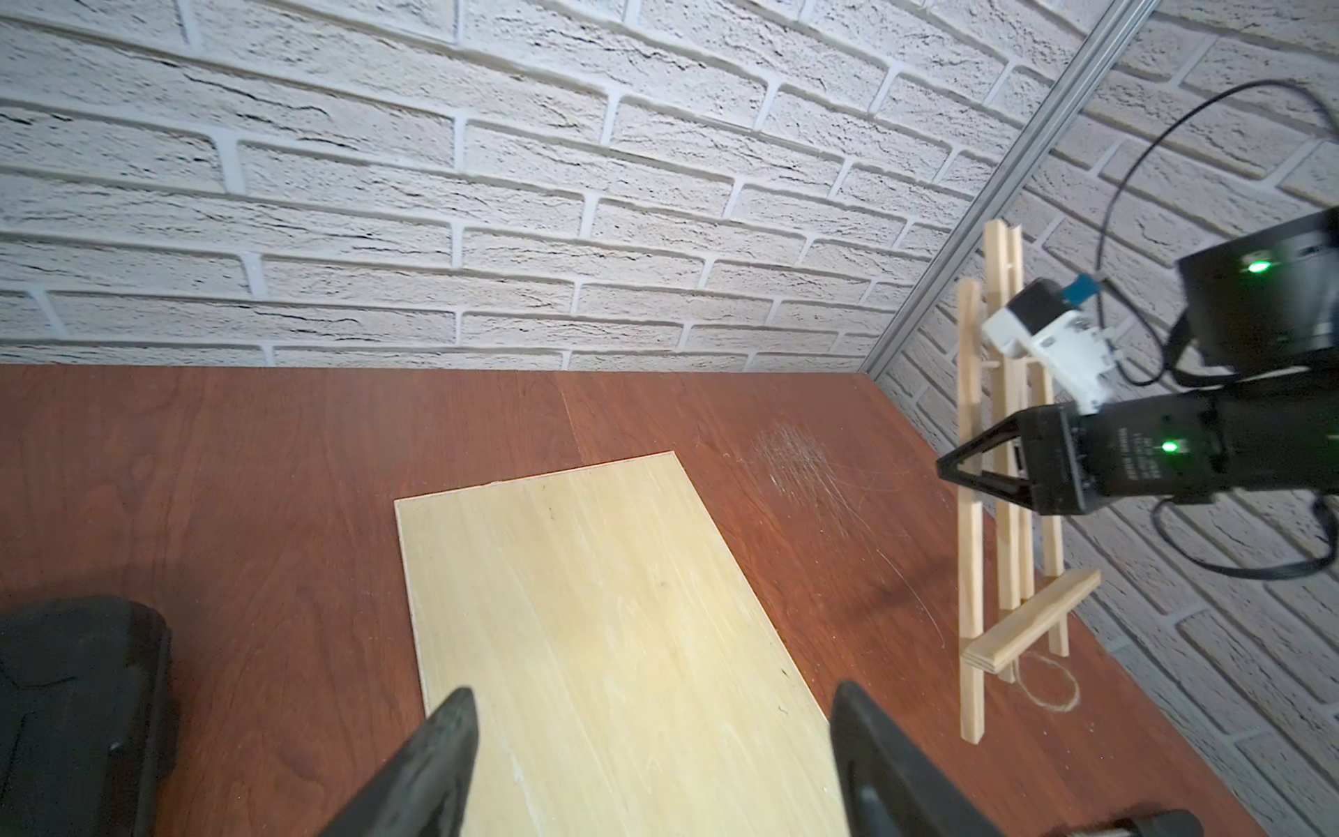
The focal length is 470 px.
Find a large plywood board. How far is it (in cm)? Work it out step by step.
Location: (583, 602)
Opposite edges: (425, 702), (779, 639)
Size in the image = sqrt((779 - 425)**2 + (702 - 639)**2) = 360 px
Actual size ~ 30.1 cm
Depth = focal length * actual size / size in the image = 470 * 30.1 / 360 = 39.3 cm
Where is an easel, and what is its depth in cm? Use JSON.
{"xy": [1034, 612], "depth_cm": 39.8}
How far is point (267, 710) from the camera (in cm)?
30.5
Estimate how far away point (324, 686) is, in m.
0.323
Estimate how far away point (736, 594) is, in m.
0.465
